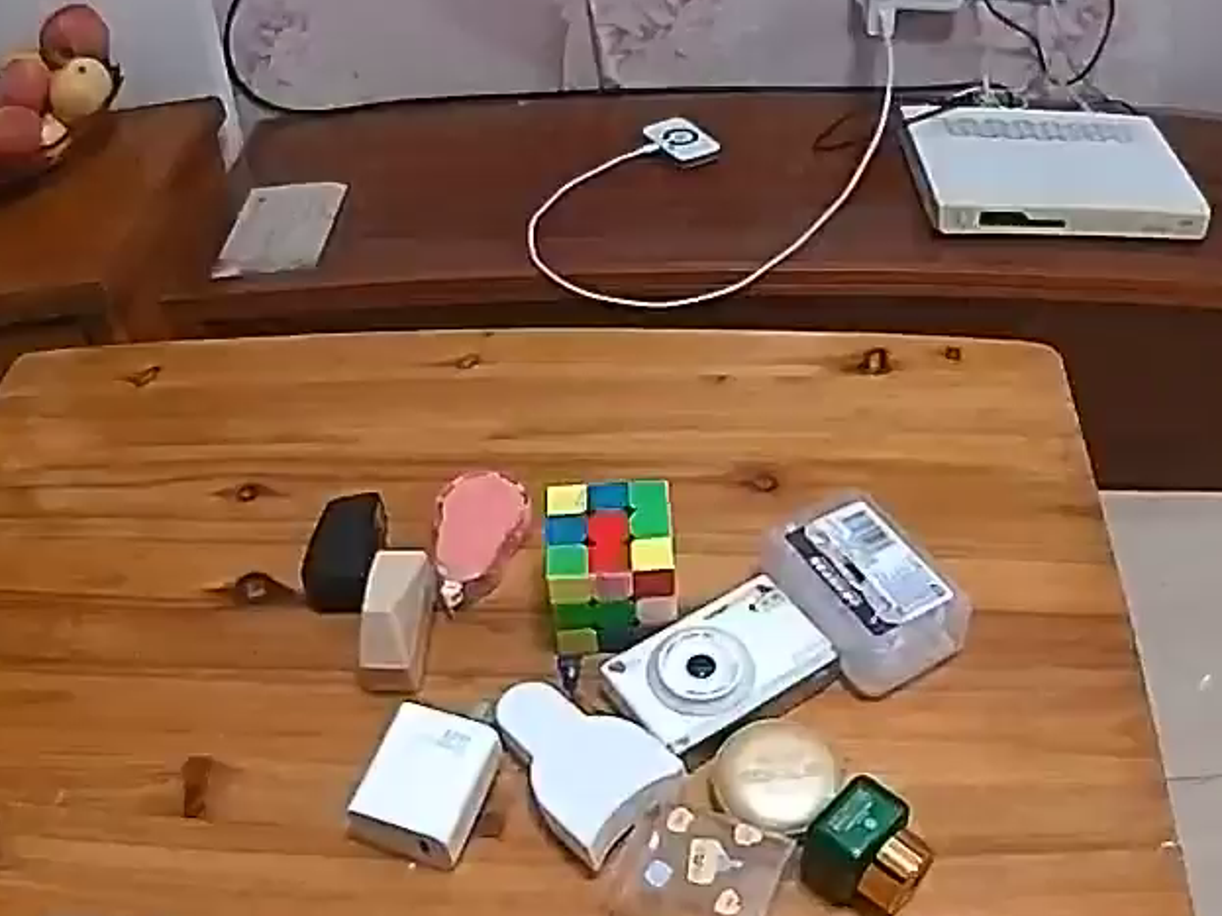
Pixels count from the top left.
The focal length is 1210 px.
how wide is the colour cube, more than 10cm?
Answer:
No
longest dimension the colour cube
A rough figure will do.
Answer:
7cm
Need depth of the colour cube from the camera. A rough figure will do.
Answer:
50cm
